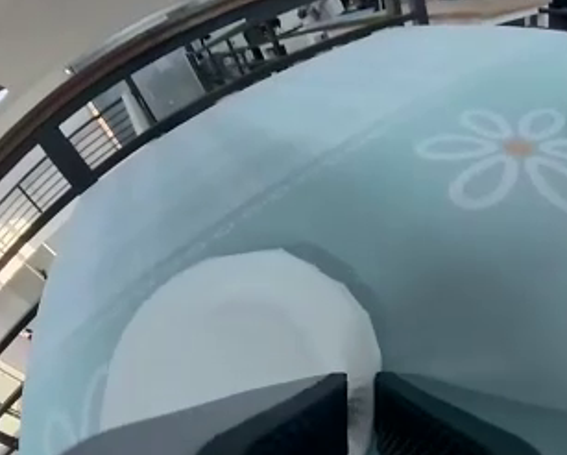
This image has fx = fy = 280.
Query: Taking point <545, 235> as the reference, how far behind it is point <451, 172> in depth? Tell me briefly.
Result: Looks like 6.4 centimetres.
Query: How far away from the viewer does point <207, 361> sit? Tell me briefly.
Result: 14.4 centimetres.
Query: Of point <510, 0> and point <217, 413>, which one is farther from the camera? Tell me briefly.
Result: The farther one is point <510, 0>.
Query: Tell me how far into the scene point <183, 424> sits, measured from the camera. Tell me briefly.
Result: That's 13.1 centimetres.
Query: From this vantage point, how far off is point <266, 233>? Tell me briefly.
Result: Roughly 20.6 centimetres from the viewpoint.
